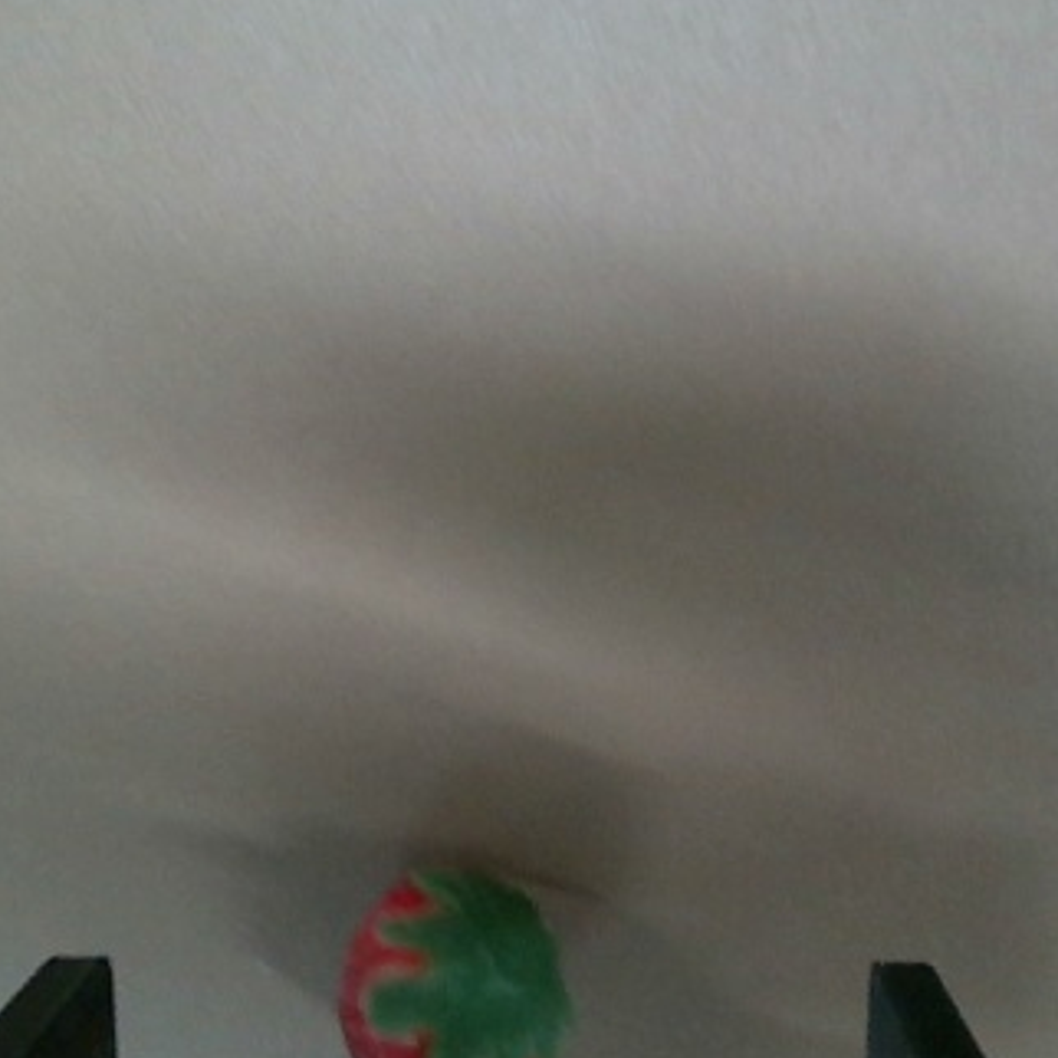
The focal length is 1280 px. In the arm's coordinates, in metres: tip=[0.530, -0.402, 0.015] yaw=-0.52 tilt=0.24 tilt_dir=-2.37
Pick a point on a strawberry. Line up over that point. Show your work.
Strawberry: at (458, 990)
Going straight down, the gripper lands at: (499, 964)
Offset right in the image ≈ -0.005 m
Offset up in the image ≈ -0.001 m
Image right, in the arm's axes = (cos(yaw), sin(yaw)) = (cos(-0.52), sin(-0.52)) = (0.868, -0.497)
Image up, in the arm's axes = (-sin(yaw), cos(yaw)) = (0.497, 0.868)
Move = offset right × image right + offset up × image up = -0.005 × (0.868, -0.497) + (-0.001) × (0.497, 0.868) = (-0.005, 0.002) m
New position = tip + move = (0.530, -0.402) + (-0.005, 0.002) = (0.525, -0.400) m
Length of the move = √((-0.005)² + 0.002²) = 0.005 m
Lined up to begin with (within 0.02 m)? 0.005 < 0.02, so yes
